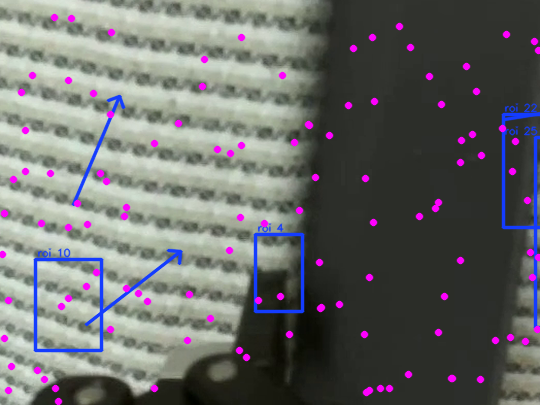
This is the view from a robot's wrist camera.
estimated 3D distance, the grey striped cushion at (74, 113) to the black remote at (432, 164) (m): 0.077
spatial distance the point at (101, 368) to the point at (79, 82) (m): 0.066
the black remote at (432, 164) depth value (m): 0.143
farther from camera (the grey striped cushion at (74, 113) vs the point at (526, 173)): grey striped cushion at (74, 113)
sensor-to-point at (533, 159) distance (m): 0.144
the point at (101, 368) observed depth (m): 0.180
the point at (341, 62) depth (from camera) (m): 0.148
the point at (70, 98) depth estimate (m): 0.166
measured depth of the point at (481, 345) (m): 0.155
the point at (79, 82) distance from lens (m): 0.164
